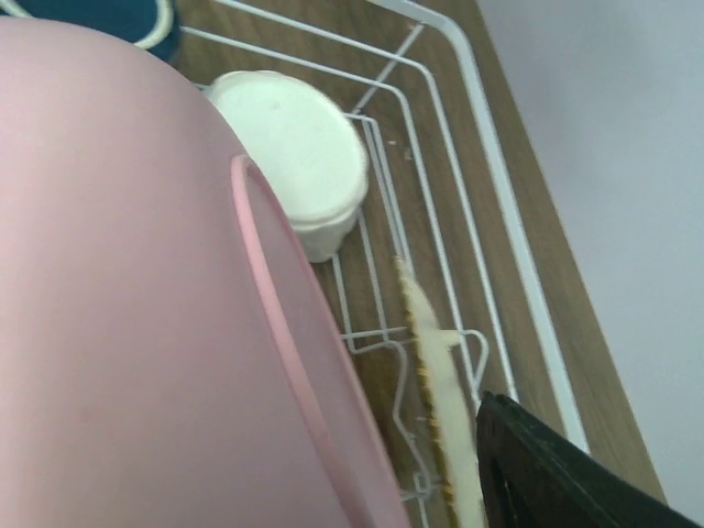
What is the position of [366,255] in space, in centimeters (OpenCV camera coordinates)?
(1.4, -0.7, 35.7)

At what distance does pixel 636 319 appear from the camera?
1.610 ft

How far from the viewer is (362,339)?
1.081 ft

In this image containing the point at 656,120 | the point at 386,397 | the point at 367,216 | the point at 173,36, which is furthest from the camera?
the point at 656,120

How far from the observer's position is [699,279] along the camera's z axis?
0.440m

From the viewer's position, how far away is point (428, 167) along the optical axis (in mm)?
436

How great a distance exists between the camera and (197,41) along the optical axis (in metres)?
0.332

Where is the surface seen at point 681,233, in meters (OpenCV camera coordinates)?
(0.350, -0.032, 0.448)

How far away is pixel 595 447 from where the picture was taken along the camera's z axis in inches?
17.45

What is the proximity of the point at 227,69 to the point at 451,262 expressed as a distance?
258 mm

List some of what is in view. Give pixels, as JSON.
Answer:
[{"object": "yellow-orange plate", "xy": [438, 385]}]

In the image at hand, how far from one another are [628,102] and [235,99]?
44.4 centimetres

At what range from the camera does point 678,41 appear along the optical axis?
0.434 meters

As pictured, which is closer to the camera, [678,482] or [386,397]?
[386,397]

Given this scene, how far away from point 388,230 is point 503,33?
395 mm

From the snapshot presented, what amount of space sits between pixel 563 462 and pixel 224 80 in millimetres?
270

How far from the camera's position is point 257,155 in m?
0.256

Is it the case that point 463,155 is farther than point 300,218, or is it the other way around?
point 463,155
